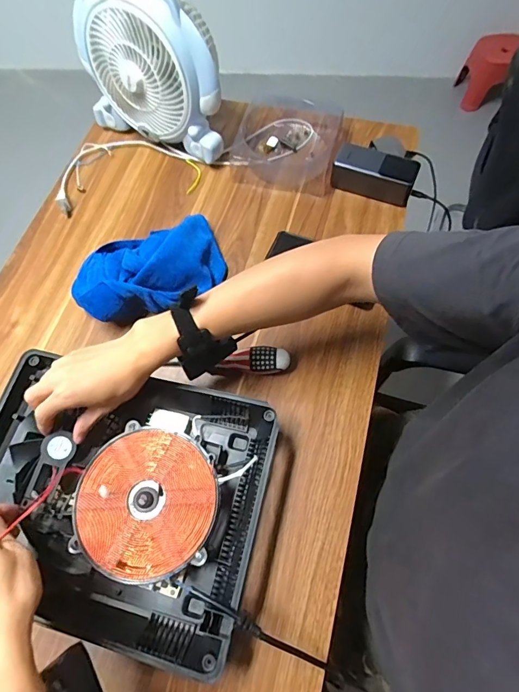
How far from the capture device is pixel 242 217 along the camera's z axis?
0.672m

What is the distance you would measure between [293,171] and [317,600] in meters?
0.622

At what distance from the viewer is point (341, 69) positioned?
1805 mm

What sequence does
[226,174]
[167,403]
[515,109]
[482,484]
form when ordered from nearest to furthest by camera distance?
[482,484] → [167,403] → [226,174] → [515,109]

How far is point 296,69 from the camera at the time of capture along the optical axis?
74.61 inches

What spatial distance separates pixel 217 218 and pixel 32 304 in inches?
12.37

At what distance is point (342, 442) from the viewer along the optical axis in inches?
20.44

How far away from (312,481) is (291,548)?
0.260ft

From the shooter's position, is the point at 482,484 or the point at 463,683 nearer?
the point at 463,683

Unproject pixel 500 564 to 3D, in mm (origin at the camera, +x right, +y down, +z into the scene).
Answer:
(152, 139, 261)

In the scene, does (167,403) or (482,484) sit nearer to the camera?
(482,484)

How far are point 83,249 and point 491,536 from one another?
643 mm

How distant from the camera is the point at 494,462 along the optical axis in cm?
29.2

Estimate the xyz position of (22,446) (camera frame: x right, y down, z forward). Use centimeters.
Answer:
(-27.2, 11.6, 47.4)

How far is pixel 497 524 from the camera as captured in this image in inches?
10.81

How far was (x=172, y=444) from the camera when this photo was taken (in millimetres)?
474

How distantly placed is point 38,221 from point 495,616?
2.570 feet

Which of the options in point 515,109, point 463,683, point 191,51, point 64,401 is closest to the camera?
point 463,683

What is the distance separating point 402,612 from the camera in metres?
0.352

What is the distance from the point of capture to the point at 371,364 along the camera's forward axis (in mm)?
559

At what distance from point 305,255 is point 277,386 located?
0.197m

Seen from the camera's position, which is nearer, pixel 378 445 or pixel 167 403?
pixel 167 403

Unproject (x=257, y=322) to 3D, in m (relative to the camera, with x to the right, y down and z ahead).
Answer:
(-0.003, -0.024, 0.434)
